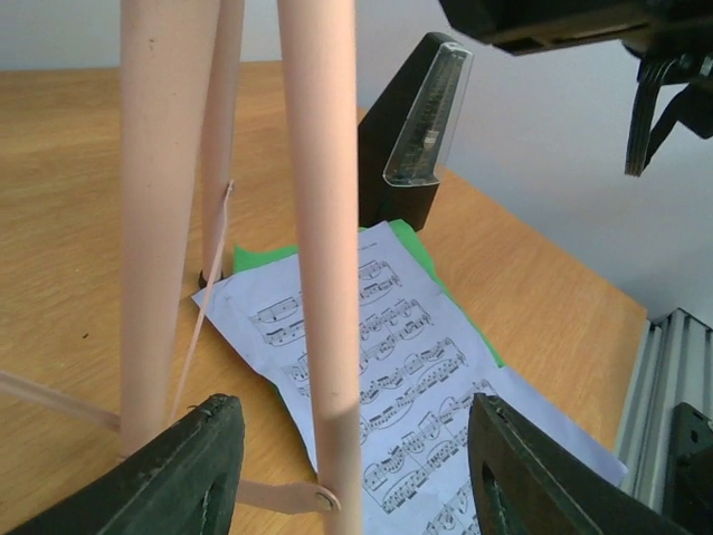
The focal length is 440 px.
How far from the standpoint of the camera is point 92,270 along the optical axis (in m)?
0.328

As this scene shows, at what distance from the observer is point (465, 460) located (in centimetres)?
32.0

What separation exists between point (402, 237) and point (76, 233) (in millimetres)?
291

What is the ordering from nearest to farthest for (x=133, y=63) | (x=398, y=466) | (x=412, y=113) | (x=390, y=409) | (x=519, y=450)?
(x=519, y=450) → (x=133, y=63) → (x=398, y=466) → (x=390, y=409) → (x=412, y=113)

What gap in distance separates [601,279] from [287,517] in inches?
20.82

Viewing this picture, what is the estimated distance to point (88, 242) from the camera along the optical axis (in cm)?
34.5

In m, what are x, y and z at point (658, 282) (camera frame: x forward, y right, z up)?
(0.606, 0.420, -0.020)

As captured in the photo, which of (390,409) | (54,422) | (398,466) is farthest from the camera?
(390,409)

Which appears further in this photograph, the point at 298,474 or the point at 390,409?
the point at 390,409

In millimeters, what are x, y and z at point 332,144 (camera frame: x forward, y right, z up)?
(82, -4, 23)

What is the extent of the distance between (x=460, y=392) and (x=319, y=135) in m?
0.320

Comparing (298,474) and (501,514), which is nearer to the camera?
(501,514)

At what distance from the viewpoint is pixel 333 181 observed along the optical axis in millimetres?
84

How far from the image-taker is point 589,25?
0.138m

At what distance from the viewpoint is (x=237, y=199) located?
450 millimetres

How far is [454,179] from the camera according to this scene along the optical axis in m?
0.663

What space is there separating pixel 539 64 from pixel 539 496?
2.158ft

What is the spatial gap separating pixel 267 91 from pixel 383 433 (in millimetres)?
545

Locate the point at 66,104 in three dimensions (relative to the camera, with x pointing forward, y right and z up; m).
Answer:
(0.464, -0.313, 0.176)

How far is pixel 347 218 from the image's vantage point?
0.090m

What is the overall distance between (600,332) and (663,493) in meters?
0.184

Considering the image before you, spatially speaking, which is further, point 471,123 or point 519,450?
point 471,123

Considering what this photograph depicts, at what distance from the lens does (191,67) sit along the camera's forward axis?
0.313 ft
